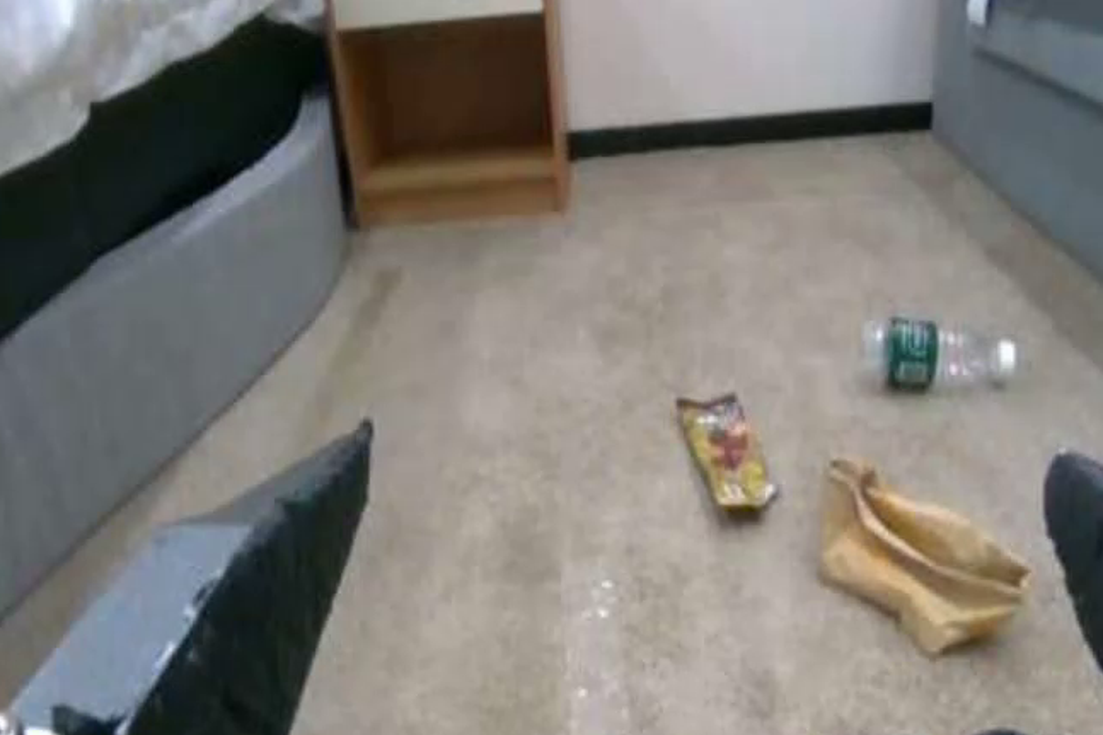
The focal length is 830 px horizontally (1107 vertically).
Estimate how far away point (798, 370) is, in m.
1.045
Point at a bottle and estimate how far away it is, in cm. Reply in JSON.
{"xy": [918, 357], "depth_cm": 96.0}
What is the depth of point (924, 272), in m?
1.268
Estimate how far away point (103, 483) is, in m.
0.852
